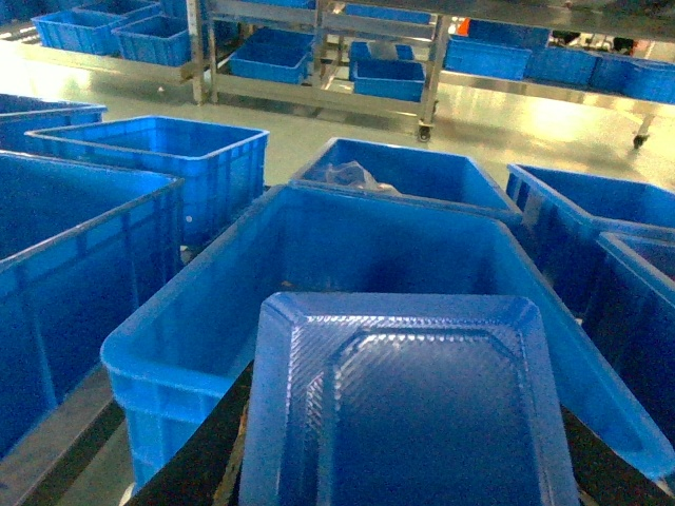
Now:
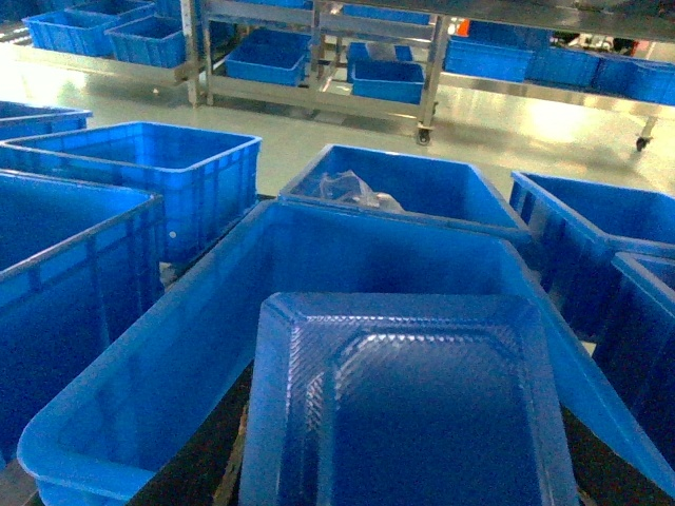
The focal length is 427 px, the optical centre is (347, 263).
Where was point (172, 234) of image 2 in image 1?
[188, 218]
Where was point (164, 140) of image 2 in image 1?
[176, 133]
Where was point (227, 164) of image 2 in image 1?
[238, 155]
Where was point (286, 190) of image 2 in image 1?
[296, 176]
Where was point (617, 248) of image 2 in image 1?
[601, 228]
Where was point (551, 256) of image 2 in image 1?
[543, 240]
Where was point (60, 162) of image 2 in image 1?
[85, 150]
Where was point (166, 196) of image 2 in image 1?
[184, 182]
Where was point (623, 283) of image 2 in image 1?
[607, 259]
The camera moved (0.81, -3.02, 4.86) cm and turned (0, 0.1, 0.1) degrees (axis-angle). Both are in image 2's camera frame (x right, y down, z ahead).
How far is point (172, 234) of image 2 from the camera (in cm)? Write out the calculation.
Same point in image 1: (188, 218)
Lens distortion: small
With the camera's turn undone = (188, 218) rotated by (0, -0.1, -0.1) degrees = (187, 218)
Shift in y = 218 - 234 = -16 px
Pixels from centre = 218 - 263 = -45 px
Depth = (focal length * move down - pixels from centre * move ahead) / shift = (427 * (-3.02) - (-45) * 4.86) / (-16) = (-1289.54 - (-218.7)) / (-16) = -1070.84 / (-16) = 66.9 cm
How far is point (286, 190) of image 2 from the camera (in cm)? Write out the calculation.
Same point in image 1: (296, 176)
Lens distortion: small
With the camera's turn undone = (296, 176) rotated by (0, -0.1, -0.1) degrees = (295, 176)
Shift in y = 176 - 190 = -14 px
Pixels from centre = 176 - 263 = -87 px
Depth = (focal length * move down - pixels from centre * move ahead) / shift = (427 * (-3.02) - (-87) * 4.86) / (-14) = (-1289.54 - (-422.82)) / (-14) = -866.72 / (-14) = 61.9 cm
